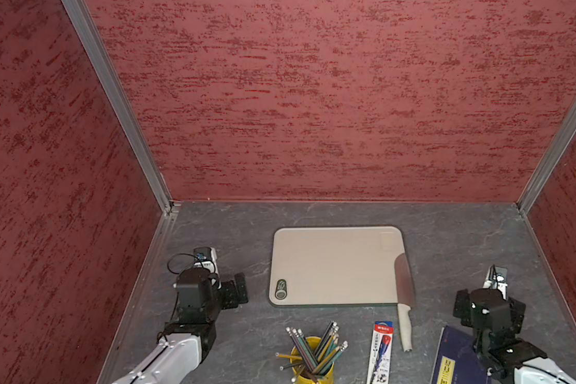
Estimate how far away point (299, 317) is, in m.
0.973
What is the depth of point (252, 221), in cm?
118.8
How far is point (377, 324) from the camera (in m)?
0.955
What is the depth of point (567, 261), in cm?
105.7
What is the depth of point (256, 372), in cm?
88.2
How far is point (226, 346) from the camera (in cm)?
92.5
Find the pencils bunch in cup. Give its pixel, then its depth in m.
(313, 366), 0.816 m
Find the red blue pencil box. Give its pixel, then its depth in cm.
(381, 346), 90.7 cm
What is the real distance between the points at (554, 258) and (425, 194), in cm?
43.0
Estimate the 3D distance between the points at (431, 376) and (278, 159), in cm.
73.3
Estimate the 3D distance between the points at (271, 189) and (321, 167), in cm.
19.2
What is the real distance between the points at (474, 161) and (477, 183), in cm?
9.7
